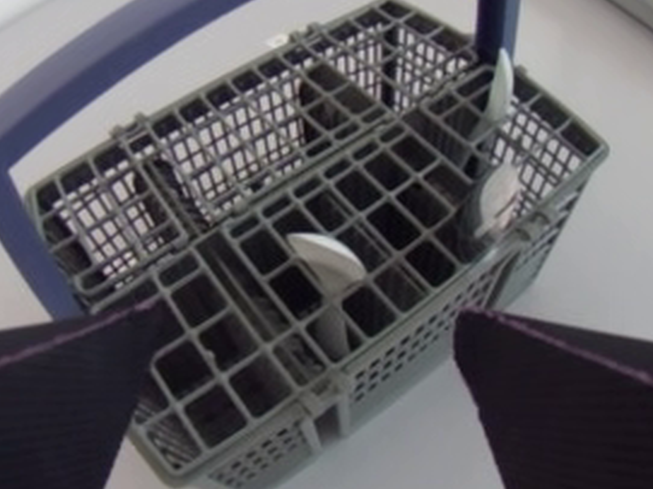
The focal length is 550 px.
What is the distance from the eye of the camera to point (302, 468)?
26.2cm

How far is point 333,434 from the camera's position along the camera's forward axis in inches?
10.36

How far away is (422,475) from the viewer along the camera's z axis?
260 mm

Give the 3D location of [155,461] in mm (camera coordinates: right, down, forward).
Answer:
(-52, 68, 155)

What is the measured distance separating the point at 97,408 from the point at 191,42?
0.430 meters

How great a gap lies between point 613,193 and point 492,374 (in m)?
0.303

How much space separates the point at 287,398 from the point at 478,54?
0.178 m

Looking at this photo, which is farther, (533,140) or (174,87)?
(174,87)

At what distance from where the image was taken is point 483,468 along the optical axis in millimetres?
259

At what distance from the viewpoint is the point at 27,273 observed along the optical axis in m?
0.144

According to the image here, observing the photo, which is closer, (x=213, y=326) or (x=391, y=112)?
(x=213, y=326)

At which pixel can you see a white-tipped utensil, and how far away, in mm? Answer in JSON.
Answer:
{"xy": [326, 254], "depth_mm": 171}

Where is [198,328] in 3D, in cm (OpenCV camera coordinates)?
(-4.2, 2.9, 17.9)

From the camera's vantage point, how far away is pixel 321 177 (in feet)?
0.689

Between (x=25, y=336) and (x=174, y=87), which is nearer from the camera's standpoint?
(x=25, y=336)

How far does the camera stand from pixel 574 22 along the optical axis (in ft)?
1.451

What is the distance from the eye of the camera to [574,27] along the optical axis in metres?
0.437

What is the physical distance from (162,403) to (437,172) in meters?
0.135
